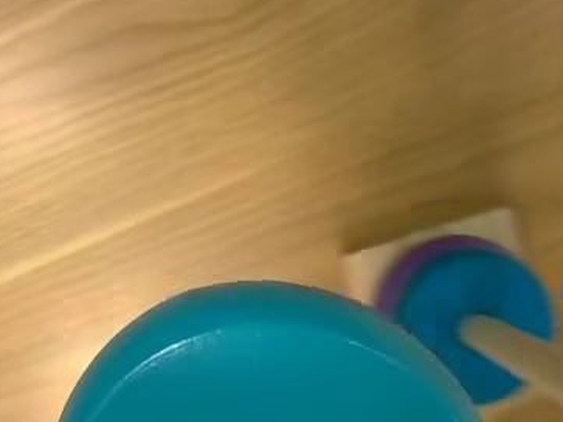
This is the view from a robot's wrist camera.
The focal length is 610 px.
sensor-to-pixel column 318, row 81 distance (cm) = 30.6
nearer to lens (pixel column 405, row 205 / pixel column 467, row 421) = pixel column 467, row 421
3D dist pixel column 467, row 421 to pixel column 221, row 24 (cm) = 26.4
straight-line distance pixel column 405, row 205 to pixel column 509, row 284 (cm) = 7.6
far object pixel column 509, row 284 vs pixel column 242, row 20 = pixel column 242, row 20
camera-to-pixel column 221, row 24 distance (cm) = 30.5
distance camera to pixel column 413, row 25 (cm) = 30.8
